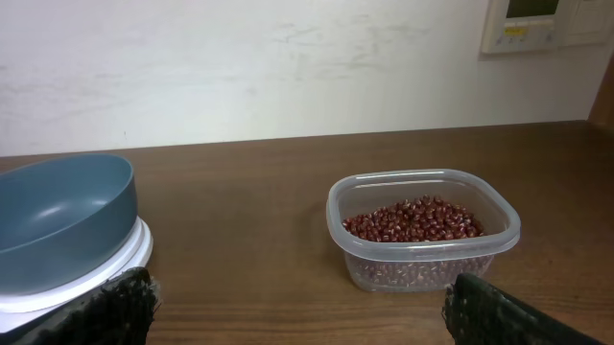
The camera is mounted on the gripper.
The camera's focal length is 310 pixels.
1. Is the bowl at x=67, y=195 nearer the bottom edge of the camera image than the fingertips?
no
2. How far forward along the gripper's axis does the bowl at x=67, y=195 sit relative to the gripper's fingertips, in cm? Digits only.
24.1
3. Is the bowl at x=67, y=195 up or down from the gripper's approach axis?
down
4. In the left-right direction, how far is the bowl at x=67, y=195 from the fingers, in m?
left: 0.277
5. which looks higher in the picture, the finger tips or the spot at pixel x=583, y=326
the finger tips
